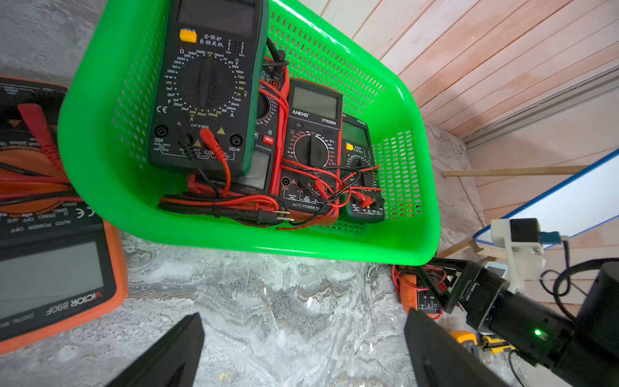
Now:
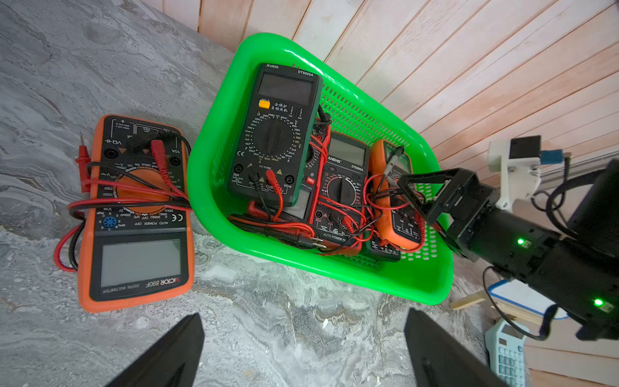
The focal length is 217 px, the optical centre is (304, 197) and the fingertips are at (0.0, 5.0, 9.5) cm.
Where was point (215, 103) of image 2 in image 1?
[96, 37]
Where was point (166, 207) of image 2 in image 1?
[63, 200]
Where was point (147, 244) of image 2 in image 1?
[41, 255]
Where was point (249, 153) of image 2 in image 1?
[174, 109]
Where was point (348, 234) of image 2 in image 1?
[322, 201]
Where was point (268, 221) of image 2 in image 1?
[216, 198]
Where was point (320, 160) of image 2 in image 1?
[279, 113]
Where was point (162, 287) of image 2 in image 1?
[80, 308]
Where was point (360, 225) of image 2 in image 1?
[335, 189]
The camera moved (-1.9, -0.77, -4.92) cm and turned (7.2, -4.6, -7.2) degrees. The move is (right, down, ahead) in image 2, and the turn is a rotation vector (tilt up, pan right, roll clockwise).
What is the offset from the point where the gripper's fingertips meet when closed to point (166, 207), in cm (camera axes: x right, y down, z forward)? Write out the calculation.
Match in image 1: (63, 200)
Lens distortion: small
Corrected for the turn = (63, 200) rotated by (-7.2, 4.6, 7.2) degrees = (98, 199)
Disparity in x = 98 − 166 = -68 px
Pixels from centre = 98 − 304 = -206 px
Depth = (focal length × move right − pixels from centre × move ahead) / disparity = (217 × (-1.9) − (-206) × (-4.92)) / (-68) = (-412.3 − 1013.52) / (-68) = -1425.82 / (-68) = 21.0 cm
Right of the camera ≈ -13.4 cm
Down from the camera ≈ 0.8 cm
From the fingertips = (right, down, depth) − fingertips = (-13.4, 0.8, 21.0) − (0.0, 5.0, 9.5) = (-13.4, -4.2, 11.5) cm
If I closed now, would that point be between the fingertips? no
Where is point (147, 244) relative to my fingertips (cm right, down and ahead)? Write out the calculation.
Match in image 1: (41, 255)
Lens distortion: small
Corrected for the turn = (41, 255) rotated by (-7.2, 4.6, 7.2) degrees = (67, 248)
Disparity in x = 67 − 147 = -80 px
Pixels from centre = 67 − 304 = -237 px
Depth = (focal length × move right − pixels from centre × move ahead) / disparity = (217 × (-1.9) − (-237) × (-4.92)) / (-80) = (-412.3 − 1166.04) / (-80) = -1578.34 / (-80) = 19.7 cm
Right of the camera ≈ -14.2 cm
Down from the camera ≈ 4.0 cm
From the fingertips = (right, down, depth) − fingertips = (-14.2, 4.0, 19.7) − (0.0, 5.0, 9.5) = (-14.2, -1.0, 10.2) cm
If I closed now, would that point be between the fingertips? no
